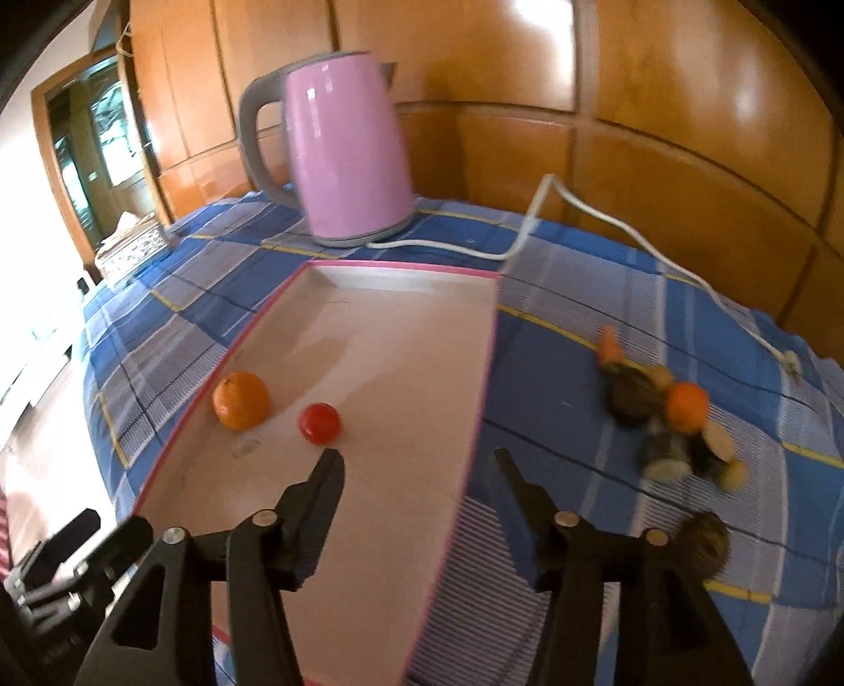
What's the length of the vector from the small red tomato near x=319, y=422 to the orange near x=240, y=399 (centimeters)?
Answer: 6 cm
would the small red tomato near x=319, y=422 be more than 4 cm across
Answer: no
